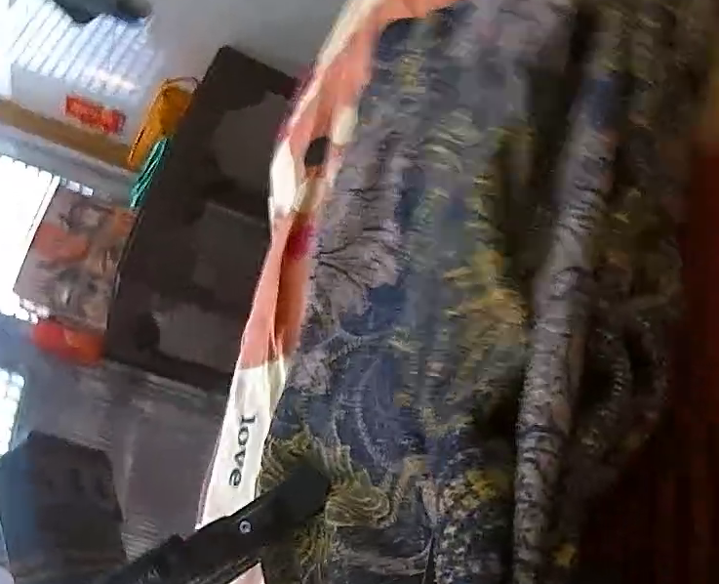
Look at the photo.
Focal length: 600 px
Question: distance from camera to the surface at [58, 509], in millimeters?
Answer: Around 242 mm.

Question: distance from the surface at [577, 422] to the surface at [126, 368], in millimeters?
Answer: Around 2224 mm.

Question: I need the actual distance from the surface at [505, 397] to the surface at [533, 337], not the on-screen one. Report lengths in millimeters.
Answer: Around 12 mm.

